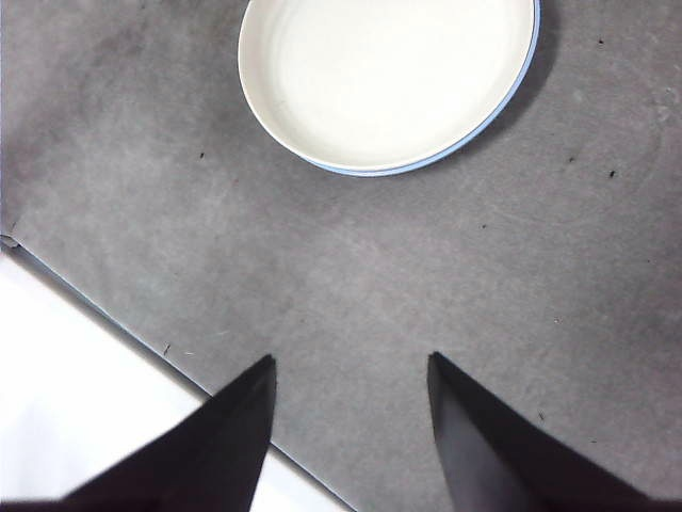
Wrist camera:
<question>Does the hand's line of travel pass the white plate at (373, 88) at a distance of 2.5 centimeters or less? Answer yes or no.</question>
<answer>No</answer>
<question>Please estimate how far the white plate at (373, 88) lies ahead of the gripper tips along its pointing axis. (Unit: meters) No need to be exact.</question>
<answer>About 0.26 meters</answer>
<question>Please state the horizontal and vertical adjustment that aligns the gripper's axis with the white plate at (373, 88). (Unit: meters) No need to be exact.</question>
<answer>0.02 meters right; 0.06 meters up</answer>
